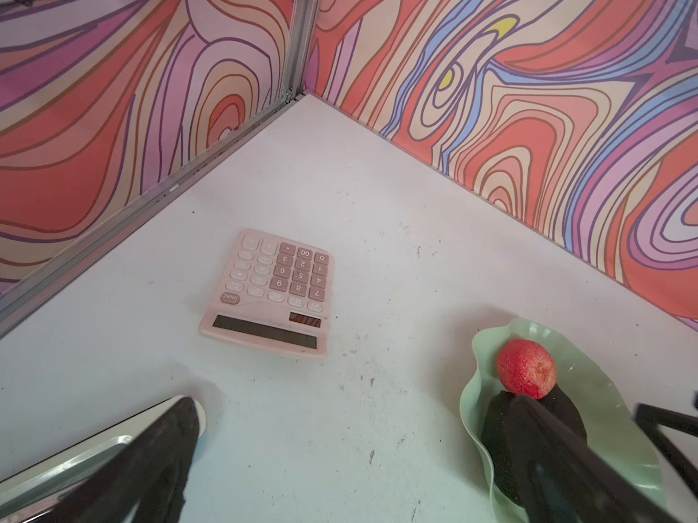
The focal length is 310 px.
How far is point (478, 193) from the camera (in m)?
0.65
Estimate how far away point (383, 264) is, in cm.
43.9
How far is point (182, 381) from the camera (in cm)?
28.3
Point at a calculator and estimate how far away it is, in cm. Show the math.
Position in the image: (268, 310)
Opposite edges: (219, 281), (329, 306)
Size in pixels = √((329 - 219)² + (306 - 281)²) = 113 px
True size ≈ 11.9 cm
Distance = focal length · true size / size in pixels = 310 · 11.9 / 113 = 32.6 cm
